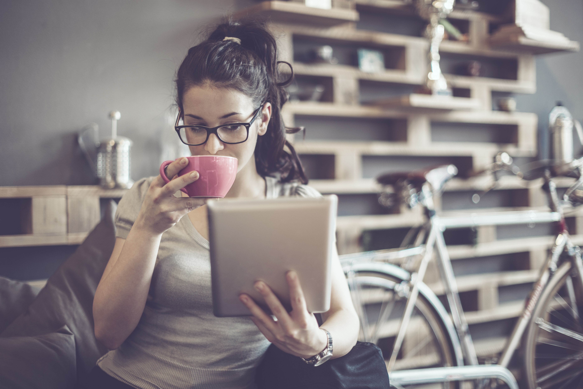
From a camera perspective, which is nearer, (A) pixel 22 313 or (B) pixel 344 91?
(A) pixel 22 313

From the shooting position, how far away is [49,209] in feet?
5.16

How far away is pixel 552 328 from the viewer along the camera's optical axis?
2.00 m

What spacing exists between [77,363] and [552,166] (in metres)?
1.99

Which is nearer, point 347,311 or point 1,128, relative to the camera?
point 347,311

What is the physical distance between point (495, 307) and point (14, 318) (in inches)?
88.8

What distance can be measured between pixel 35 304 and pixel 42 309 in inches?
1.3

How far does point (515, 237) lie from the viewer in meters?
2.71

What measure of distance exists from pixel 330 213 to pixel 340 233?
1426 millimetres

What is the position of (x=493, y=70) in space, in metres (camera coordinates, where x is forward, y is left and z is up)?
(2.68, -1.25, 0.76)

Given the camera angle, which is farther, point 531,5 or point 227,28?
point 531,5

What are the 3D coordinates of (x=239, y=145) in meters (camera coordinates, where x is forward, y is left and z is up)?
(1.02, 0.12, 0.12)

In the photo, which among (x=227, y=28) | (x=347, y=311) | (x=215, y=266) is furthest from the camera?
(x=227, y=28)

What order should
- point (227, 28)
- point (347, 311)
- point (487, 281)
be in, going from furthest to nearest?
1. point (487, 281)
2. point (227, 28)
3. point (347, 311)

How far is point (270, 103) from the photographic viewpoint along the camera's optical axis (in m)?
1.20

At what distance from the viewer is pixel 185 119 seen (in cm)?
103

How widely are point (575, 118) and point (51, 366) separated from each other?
3.22 m

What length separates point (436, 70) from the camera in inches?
86.7

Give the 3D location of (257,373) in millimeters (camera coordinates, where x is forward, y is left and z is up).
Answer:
(1100, 87, -454)

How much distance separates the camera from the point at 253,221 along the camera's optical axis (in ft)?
2.10

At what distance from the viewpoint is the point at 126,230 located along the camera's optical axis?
1031mm

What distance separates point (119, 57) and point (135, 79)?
108 mm

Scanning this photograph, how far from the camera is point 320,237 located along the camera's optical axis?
0.66 meters
